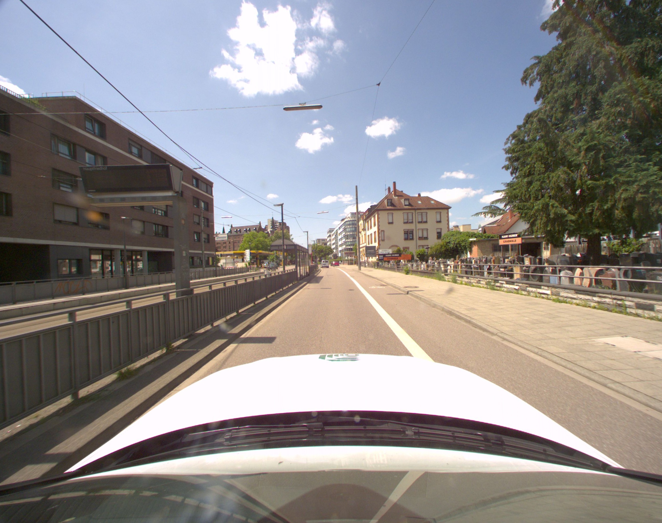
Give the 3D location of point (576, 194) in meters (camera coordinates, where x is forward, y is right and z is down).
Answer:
(9.66, 9.39, -2.53)

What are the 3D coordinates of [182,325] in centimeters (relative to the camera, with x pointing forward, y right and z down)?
(450, -278, 118)

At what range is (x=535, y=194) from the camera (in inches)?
418

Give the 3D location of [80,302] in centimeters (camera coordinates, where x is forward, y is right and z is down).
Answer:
(1127, -1162, 191)

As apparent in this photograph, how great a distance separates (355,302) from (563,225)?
28.3 ft

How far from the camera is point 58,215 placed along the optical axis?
21.3 metres

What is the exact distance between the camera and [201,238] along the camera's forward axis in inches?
1477

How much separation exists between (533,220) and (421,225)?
40471mm

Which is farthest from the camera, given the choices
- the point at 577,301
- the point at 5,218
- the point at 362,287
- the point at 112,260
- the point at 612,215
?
the point at 112,260

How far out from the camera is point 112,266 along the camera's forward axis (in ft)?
92.9

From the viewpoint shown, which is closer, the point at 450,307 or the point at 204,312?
the point at 204,312

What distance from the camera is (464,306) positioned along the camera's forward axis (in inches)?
286

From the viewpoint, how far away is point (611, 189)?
8.72 meters

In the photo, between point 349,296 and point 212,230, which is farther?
point 212,230

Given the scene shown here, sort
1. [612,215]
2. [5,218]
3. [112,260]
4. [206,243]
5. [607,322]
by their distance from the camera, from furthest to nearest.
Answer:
[206,243]
[112,260]
[5,218]
[612,215]
[607,322]

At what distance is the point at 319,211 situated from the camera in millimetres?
36282

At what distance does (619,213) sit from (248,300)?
12857 millimetres

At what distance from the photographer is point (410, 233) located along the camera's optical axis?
50.5 m

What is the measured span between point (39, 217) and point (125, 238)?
8.03 metres

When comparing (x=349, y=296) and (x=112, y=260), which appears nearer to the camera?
(x=349, y=296)

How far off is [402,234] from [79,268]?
46.1 metres

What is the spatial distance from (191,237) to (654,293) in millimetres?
46407

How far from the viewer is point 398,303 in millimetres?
8664
